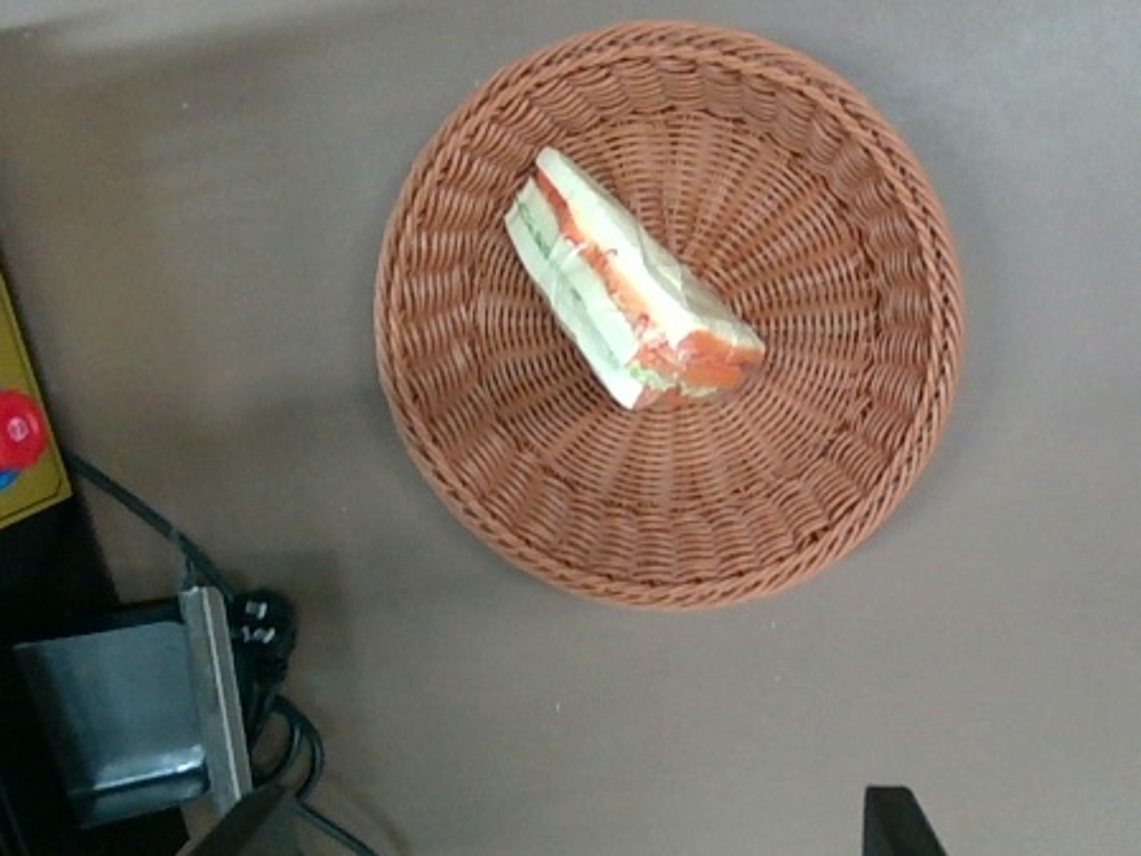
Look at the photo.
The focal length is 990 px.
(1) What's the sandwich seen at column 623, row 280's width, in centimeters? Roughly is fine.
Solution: 6 cm
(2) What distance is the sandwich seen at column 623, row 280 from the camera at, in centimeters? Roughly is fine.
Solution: 44 cm
